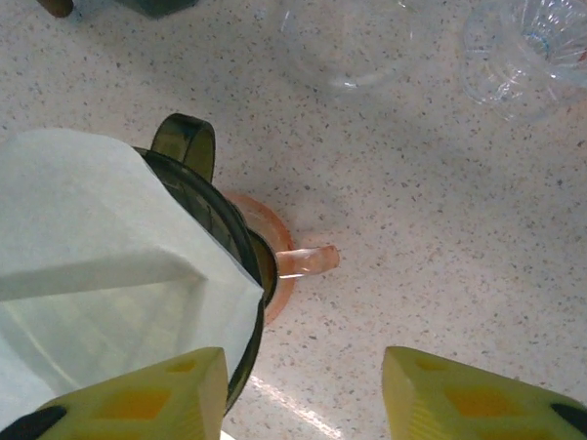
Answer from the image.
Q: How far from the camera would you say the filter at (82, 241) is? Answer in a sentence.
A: The filter at (82, 241) lies at roughly 13.0 cm from the camera.
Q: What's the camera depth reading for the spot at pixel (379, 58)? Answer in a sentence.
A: By my estimate, the spot at pixel (379, 58) is 28.4 cm from the camera.
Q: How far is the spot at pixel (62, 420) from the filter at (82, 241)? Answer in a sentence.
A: Going straight from the spot at pixel (62, 420) to the filter at (82, 241) covers 8.2 cm.
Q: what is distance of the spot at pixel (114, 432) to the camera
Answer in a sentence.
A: Seen from the camera, the spot at pixel (114, 432) lies at a depth of 5.8 cm.
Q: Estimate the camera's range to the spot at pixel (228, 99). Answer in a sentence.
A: The spot at pixel (228, 99) has a depth from the camera of 29.2 cm.
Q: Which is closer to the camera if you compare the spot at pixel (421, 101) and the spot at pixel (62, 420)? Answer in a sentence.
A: Comparing the spot at pixel (421, 101) and the spot at pixel (62, 420), the smaller distance from the camera belongs to the spot at pixel (62, 420).
